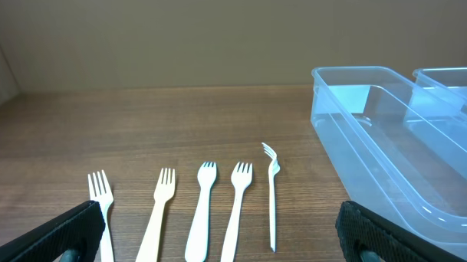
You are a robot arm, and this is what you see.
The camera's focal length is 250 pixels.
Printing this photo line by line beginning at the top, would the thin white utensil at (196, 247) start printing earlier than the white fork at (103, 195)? no
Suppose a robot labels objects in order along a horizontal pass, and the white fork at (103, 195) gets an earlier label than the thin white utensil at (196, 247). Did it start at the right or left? left
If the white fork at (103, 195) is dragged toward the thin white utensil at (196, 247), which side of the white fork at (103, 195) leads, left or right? right
